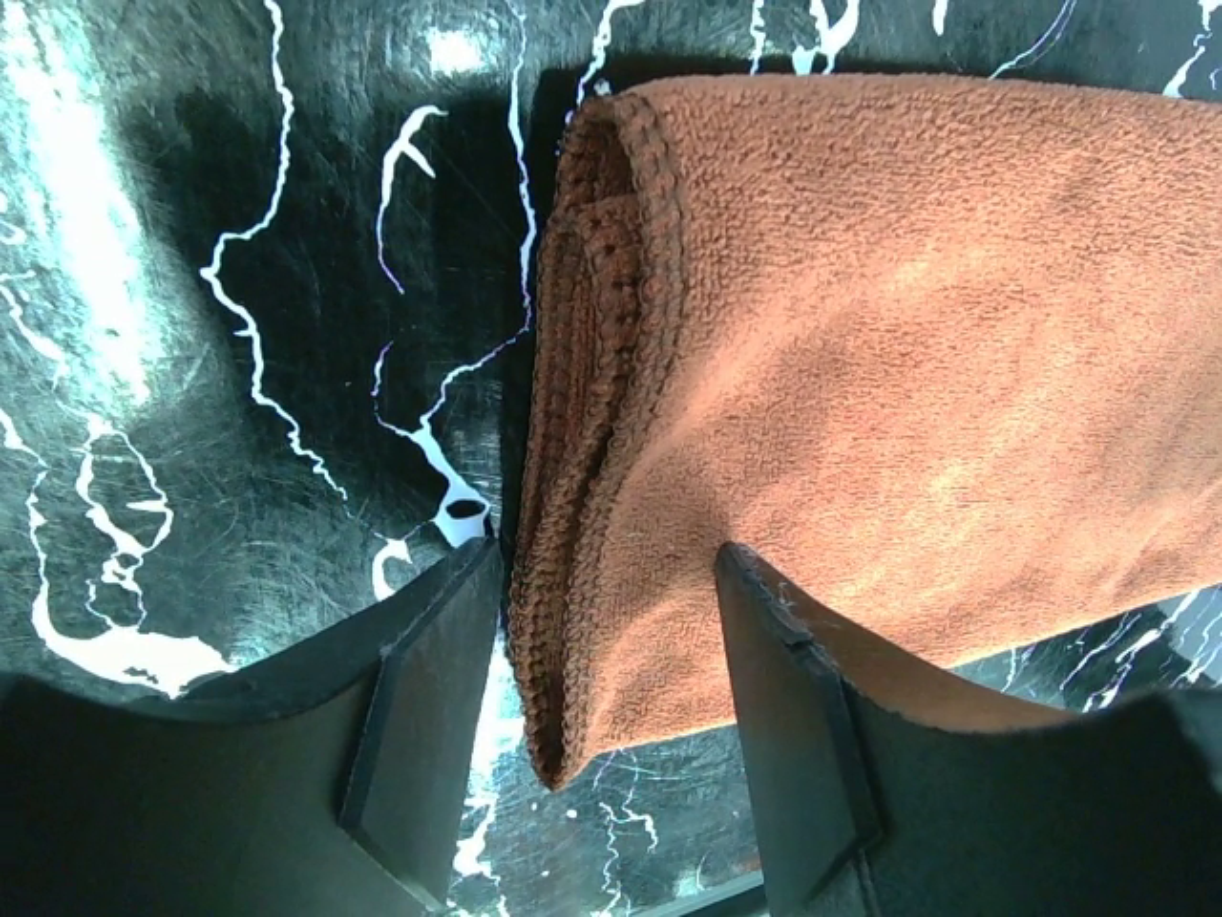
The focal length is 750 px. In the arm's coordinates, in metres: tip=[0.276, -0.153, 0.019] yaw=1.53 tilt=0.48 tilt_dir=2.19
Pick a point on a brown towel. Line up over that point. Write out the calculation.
Brown towel: at (881, 329)
Spot straight below the gripper: (604, 562)
Gap right in the picture: about 0.048 m
Gap up in the picture: about 0.046 m
Picture right, in the arm's axes = (cos(yaw), sin(yaw)) = (cos(1.53), sin(1.53)) = (0.041, 0.999)
Picture up, in the arm's axes = (-sin(yaw), cos(yaw)) = (-0.999, 0.041)
Move = gap right * picture right + gap up * picture up = 0.048 * (0.041, 0.999) + 0.046 * (-0.999, 0.041) = (-0.044, 0.050) m
Target = tip + move = (0.276, -0.153) + (-0.044, 0.050) = (0.232, -0.103) m
Distance to move = sqrt((-0.044)^2 + 0.050^2) = 0.067 m
Lined up before moving (within 0.02 m)? 0.067 >= 0.02, so no
